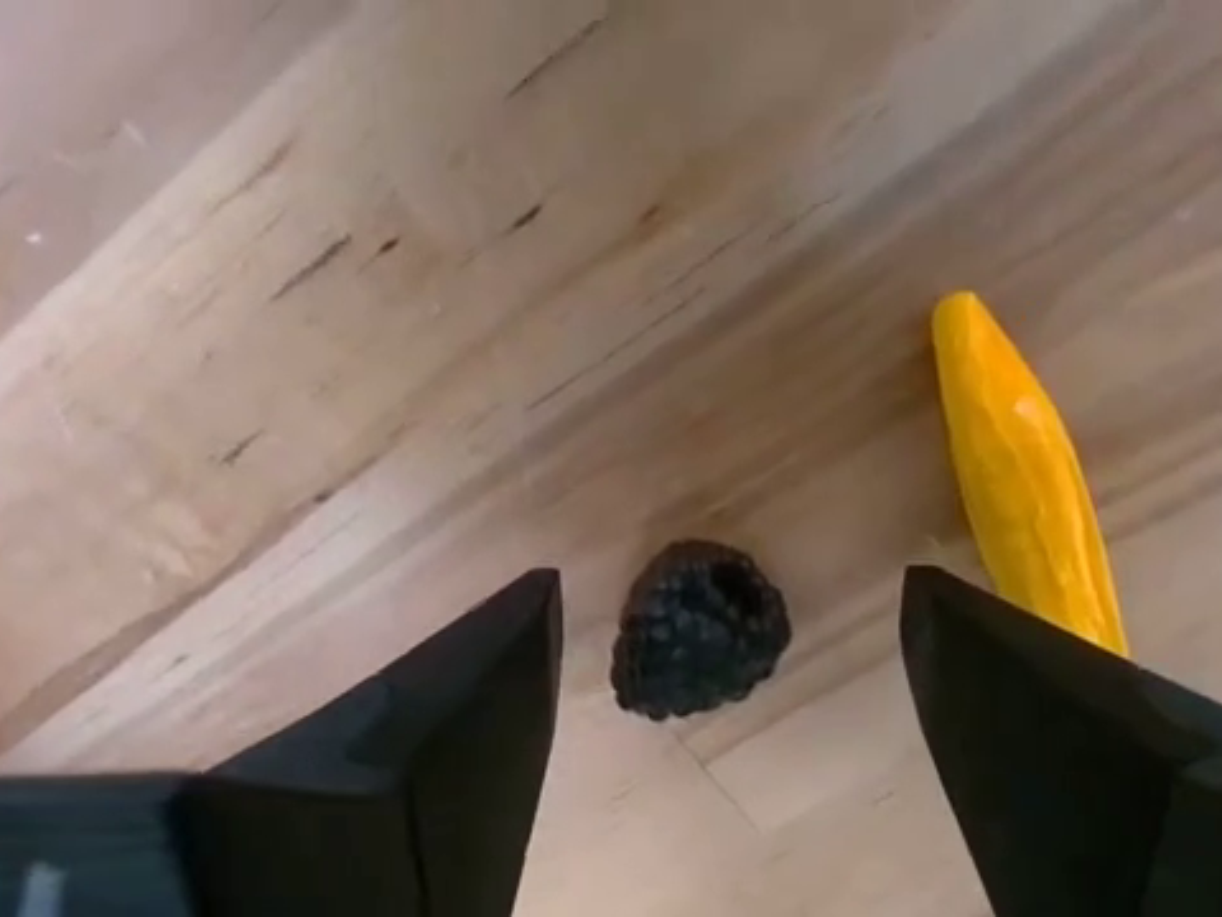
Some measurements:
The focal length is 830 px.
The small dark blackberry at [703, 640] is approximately 2 cm in width.
